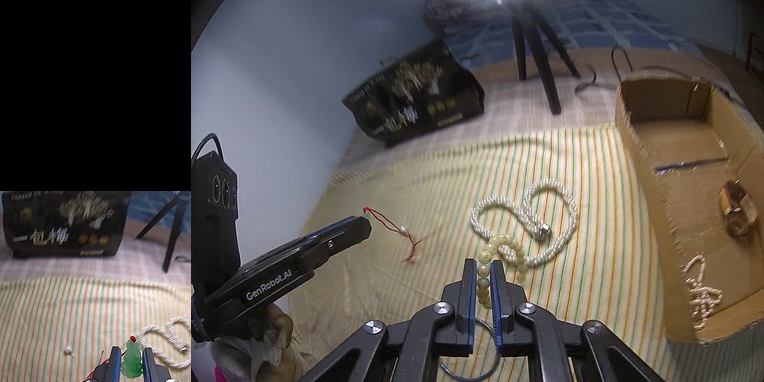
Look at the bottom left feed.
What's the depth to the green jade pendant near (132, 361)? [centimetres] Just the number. 11.1
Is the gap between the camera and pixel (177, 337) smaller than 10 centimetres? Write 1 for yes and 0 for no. 0
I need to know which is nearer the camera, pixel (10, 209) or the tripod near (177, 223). pixel (10, 209)
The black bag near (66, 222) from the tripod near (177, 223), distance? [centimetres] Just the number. 22.8
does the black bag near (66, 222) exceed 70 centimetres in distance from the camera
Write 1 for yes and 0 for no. 0
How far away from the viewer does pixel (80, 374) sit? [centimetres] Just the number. 19.8
